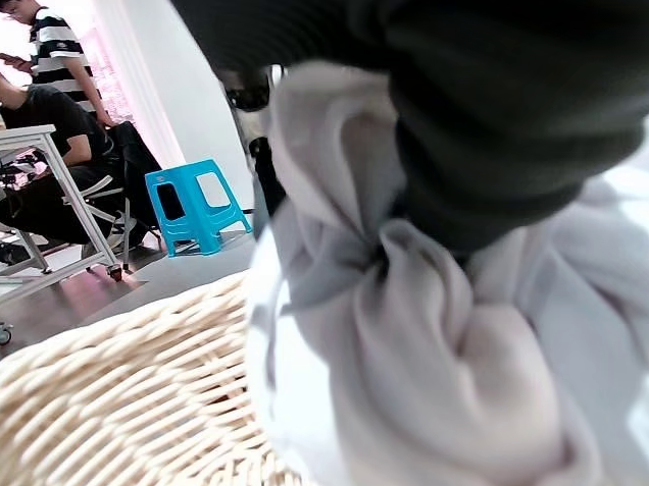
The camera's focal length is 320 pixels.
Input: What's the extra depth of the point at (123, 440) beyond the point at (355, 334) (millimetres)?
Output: around 110 mm
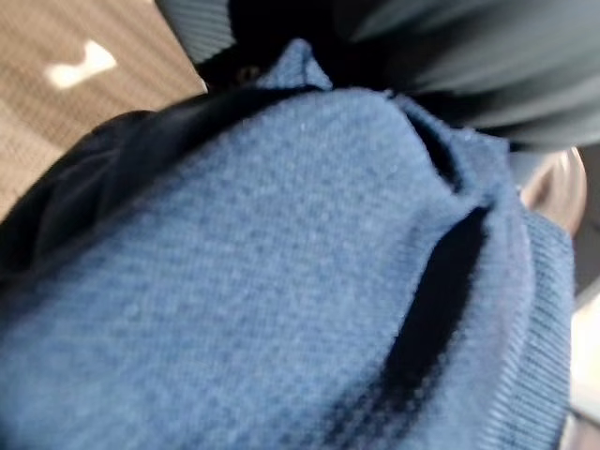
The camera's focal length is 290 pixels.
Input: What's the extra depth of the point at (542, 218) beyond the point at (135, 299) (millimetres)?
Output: around 22 mm
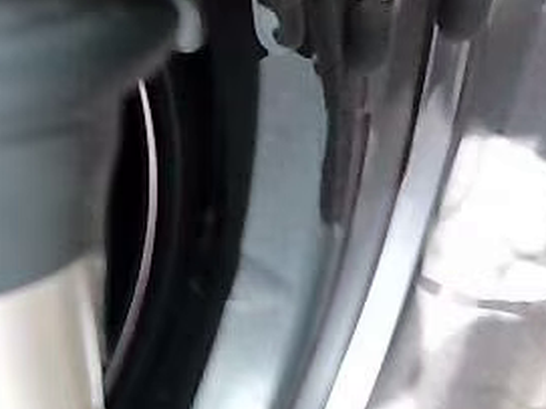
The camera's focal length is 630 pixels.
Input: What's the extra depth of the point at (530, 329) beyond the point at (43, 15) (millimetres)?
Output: around 536 mm
